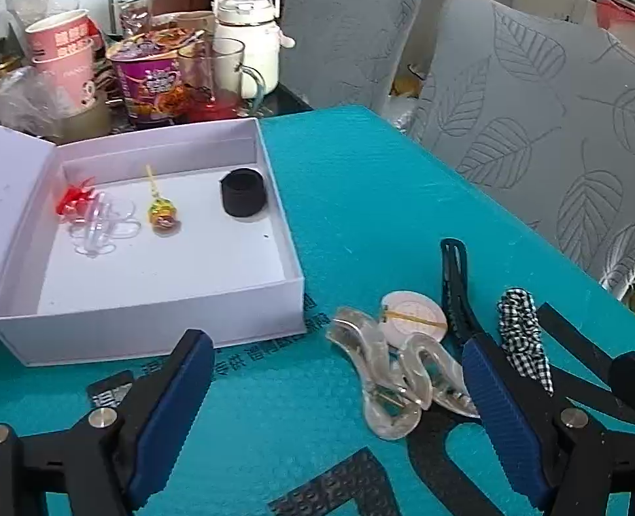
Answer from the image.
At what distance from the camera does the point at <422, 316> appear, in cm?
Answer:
28.7 cm
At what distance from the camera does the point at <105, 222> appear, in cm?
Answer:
35.2 cm
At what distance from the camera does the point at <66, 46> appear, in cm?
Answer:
36.8 cm
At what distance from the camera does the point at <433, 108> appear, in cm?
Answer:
55.0 cm
